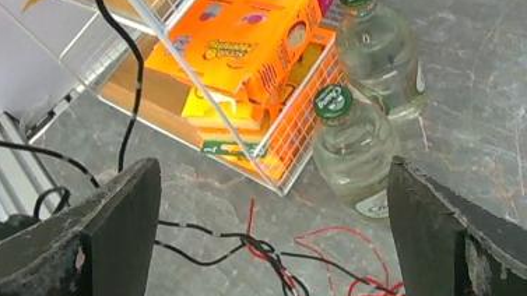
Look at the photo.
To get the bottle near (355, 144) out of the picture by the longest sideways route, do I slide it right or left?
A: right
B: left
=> B
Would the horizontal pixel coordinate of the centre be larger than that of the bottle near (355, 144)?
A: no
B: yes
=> A
